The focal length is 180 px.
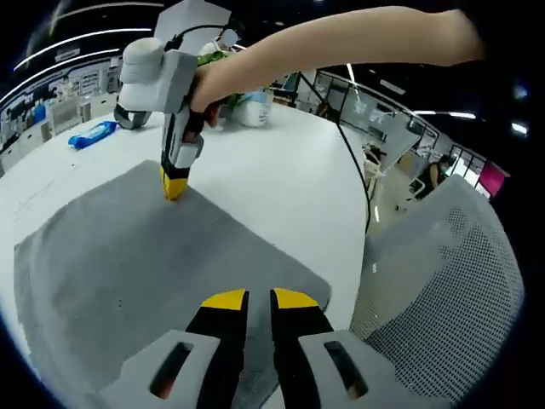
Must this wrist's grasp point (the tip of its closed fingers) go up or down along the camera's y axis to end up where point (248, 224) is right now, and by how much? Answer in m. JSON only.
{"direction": "up", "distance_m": 0.028}

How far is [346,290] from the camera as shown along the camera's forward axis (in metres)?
0.18

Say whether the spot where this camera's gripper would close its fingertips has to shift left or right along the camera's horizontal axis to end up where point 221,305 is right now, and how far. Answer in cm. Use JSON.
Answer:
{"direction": "left", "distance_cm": 2.1}

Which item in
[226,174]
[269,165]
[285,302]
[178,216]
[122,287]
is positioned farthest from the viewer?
[269,165]

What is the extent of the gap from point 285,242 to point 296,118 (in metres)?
0.99

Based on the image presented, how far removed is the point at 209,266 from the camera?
0.561 ft

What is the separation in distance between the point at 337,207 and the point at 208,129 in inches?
16.98

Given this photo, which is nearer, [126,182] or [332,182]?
[126,182]

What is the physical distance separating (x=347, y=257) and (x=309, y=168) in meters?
0.26

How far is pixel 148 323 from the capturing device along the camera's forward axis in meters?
0.11

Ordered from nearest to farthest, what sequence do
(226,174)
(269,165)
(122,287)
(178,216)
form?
(122,287) < (178,216) < (226,174) < (269,165)

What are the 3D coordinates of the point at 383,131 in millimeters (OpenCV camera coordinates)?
(3991, -2557, 4738)

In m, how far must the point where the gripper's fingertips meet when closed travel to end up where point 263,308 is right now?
0.05

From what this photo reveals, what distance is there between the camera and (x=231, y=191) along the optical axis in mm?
280

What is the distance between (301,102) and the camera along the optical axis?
112.70 inches

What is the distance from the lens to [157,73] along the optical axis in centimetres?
9.4

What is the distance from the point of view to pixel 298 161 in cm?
44.0

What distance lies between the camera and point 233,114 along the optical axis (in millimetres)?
576

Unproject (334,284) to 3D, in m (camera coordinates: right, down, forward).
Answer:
(0.080, 0.089, 0.186)

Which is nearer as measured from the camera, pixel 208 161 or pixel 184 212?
pixel 184 212

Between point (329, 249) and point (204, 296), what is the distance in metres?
0.17

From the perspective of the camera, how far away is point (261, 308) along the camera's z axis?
14.9cm

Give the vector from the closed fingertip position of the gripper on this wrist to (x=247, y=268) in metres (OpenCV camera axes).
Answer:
(-0.016, 0.013, 0.055)

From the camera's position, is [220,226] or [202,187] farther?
[202,187]

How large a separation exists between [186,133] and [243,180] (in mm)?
158

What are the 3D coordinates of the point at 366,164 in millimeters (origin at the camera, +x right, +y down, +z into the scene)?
(534, -229, 827)

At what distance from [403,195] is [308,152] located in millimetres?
3251
